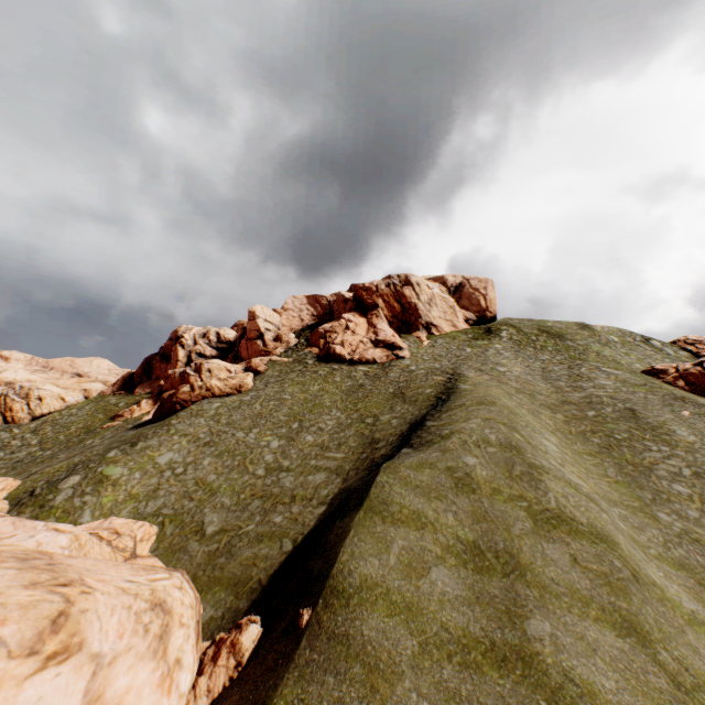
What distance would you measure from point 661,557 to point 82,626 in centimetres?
2070

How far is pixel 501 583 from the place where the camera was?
1152cm

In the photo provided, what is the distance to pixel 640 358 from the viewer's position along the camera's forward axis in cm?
4838

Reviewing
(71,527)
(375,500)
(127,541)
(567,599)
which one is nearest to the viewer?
(567,599)

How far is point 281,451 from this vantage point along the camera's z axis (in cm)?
2944

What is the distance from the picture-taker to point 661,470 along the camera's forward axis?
21.8 meters

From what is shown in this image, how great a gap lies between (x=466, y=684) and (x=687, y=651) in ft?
24.2

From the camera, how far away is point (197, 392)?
1548 inches

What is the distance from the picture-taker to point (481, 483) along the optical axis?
15781mm

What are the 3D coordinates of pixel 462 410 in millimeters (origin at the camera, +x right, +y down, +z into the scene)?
(7671, 4048, 24672)

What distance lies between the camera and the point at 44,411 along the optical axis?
55.3 meters

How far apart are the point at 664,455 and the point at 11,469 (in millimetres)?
57212

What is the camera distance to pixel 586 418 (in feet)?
96.3

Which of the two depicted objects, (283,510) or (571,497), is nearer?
(571,497)

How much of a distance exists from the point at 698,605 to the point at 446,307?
161 ft

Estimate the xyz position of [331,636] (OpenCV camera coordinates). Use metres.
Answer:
(-0.60, 7.95, 9.88)

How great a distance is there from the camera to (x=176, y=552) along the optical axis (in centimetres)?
2009

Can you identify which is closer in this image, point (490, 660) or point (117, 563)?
point (490, 660)

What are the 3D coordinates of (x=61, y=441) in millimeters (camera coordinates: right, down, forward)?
(-35671, 10856, 43156)

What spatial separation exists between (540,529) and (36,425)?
63157mm

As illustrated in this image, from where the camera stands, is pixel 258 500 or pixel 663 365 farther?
pixel 663 365

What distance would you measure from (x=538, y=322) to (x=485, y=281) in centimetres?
1127

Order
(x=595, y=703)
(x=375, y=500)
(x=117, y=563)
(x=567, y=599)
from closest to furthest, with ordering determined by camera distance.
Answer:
(x=595, y=703), (x=567, y=599), (x=117, y=563), (x=375, y=500)
